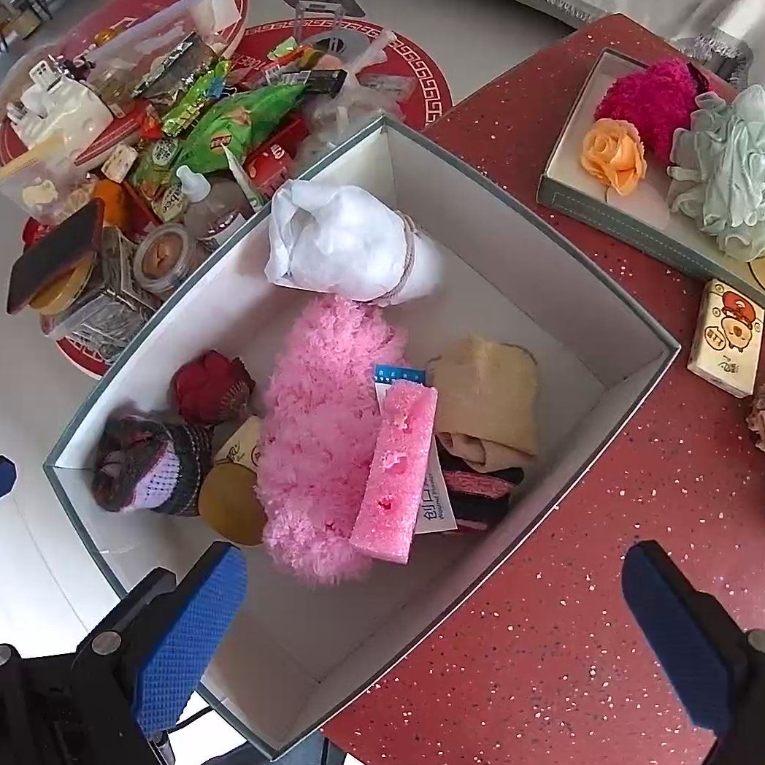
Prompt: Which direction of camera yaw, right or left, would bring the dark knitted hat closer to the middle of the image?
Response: Left

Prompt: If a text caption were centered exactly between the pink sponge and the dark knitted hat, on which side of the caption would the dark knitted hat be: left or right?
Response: Left

